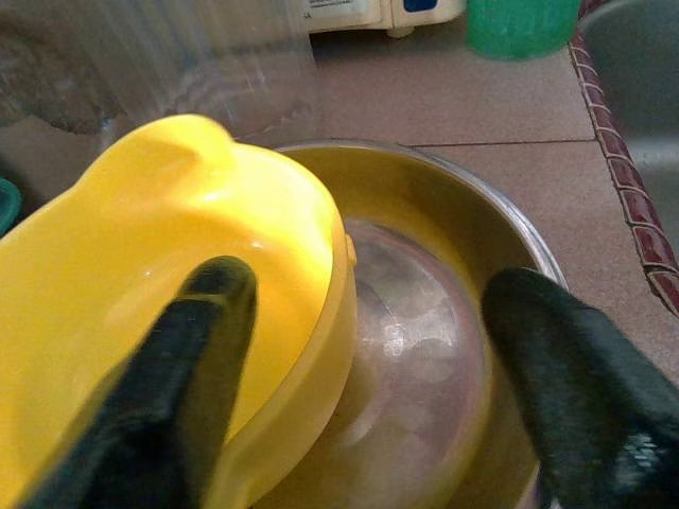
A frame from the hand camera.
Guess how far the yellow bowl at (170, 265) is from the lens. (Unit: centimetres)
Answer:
About 15.3 cm
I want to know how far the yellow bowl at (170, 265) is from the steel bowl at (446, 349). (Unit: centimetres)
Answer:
About 10.1 cm
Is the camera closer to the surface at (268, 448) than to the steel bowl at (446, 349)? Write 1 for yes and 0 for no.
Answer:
1
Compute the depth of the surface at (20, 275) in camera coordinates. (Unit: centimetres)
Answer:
About 13.3 cm
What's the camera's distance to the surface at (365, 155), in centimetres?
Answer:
About 16.6 cm
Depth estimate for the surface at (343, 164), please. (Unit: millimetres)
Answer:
About 171 mm
